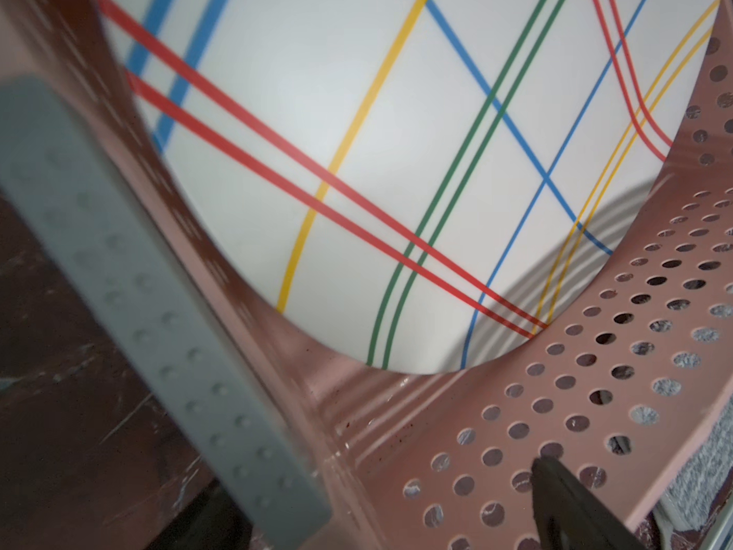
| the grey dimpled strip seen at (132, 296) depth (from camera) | 2 inches |
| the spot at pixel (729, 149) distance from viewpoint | 7 inches |
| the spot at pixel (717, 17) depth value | 6 inches |
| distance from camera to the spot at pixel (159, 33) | 3 inches |
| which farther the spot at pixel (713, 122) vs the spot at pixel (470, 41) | the spot at pixel (713, 122) |
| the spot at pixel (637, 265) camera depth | 7 inches |
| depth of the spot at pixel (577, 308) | 7 inches |
